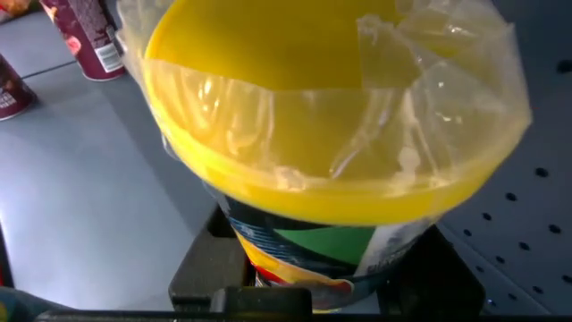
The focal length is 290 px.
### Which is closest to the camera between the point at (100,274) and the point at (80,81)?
The point at (100,274)

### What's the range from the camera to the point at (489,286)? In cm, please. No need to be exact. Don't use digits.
Twenty-two centimetres

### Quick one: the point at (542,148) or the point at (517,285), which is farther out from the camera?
The point at (517,285)

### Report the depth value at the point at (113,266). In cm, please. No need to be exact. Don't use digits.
Twenty-five centimetres

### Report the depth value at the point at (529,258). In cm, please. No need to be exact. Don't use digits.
Eighteen centimetres

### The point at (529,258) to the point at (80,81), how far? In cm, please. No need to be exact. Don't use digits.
Fifty-one centimetres

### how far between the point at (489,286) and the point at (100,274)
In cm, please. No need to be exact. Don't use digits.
Thirty-one centimetres

